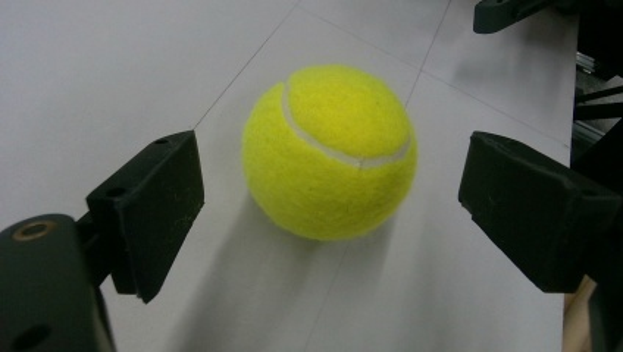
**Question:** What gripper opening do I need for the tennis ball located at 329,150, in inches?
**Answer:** About 2.4 in.

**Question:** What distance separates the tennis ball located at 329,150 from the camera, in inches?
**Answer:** About 3.8 in.

